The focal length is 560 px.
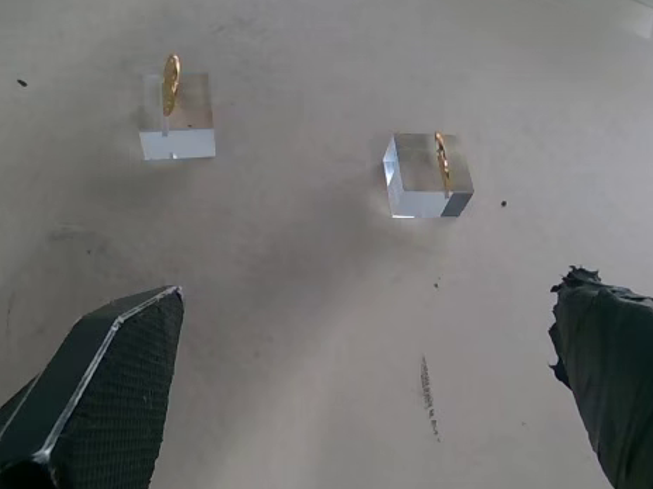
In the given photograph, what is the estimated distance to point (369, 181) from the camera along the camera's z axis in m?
0.235

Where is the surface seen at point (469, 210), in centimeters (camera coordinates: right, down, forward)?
(6.1, -1.4, 23.6)

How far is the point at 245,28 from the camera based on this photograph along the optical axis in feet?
0.891

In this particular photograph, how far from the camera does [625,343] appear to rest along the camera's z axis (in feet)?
0.263

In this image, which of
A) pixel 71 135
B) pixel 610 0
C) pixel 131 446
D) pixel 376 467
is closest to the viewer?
pixel 131 446

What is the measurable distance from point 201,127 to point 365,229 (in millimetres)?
78

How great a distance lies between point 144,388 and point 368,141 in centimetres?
18.5

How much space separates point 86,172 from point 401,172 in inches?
4.89

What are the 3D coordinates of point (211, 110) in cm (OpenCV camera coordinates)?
(-4.9, -5.8, 24.0)

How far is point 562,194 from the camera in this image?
249mm

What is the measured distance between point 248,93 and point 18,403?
0.204 metres

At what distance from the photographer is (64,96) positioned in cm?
23.2

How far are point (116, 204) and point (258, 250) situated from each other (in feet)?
0.188

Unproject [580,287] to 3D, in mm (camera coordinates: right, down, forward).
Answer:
(44, 8, 97)

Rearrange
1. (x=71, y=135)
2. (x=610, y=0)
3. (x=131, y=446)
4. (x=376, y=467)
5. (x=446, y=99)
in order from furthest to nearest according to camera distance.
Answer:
1. (x=610, y=0)
2. (x=446, y=99)
3. (x=71, y=135)
4. (x=376, y=467)
5. (x=131, y=446)

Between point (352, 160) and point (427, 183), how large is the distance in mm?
35

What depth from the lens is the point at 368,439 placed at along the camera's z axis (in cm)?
17.9

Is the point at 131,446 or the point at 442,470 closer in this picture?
the point at 131,446

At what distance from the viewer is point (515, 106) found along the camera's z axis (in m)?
0.275

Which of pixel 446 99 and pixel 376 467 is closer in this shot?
pixel 376 467

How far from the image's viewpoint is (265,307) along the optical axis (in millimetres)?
198

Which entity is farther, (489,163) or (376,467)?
(489,163)

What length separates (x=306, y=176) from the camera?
0.758 feet
